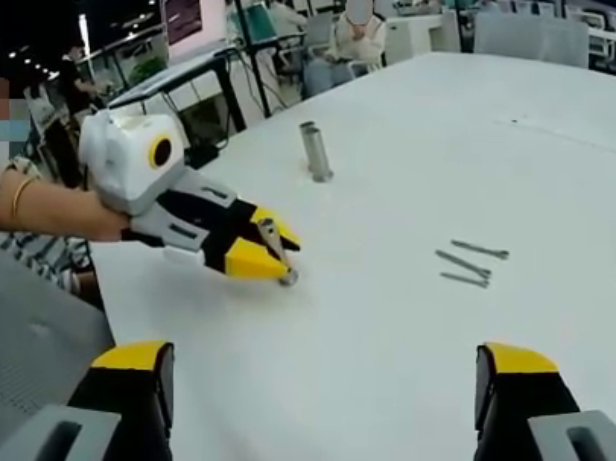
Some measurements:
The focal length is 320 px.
<question>Of point [241, 317] and point [548, 26], which sits deeper in the scene?</question>
<answer>point [548, 26]</answer>
<question>Can you tell me which is farther away, point [432, 6] or point [73, 376]?</question>
<answer>point [432, 6]</answer>
<question>what is distance of point [454, 356] to the camera</question>
<answer>around 0.182 m</answer>
<question>Would you say point [99, 37] lies more than 9.5 m from where the camera is?</question>
<answer>no</answer>
<question>Checking: how far is point [73, 376] from point [99, 37]?</question>
<answer>around 5.948 m</answer>
<question>Q: distance between point [548, 26] and point [241, 317]?</question>
<answer>around 1.151 m</answer>
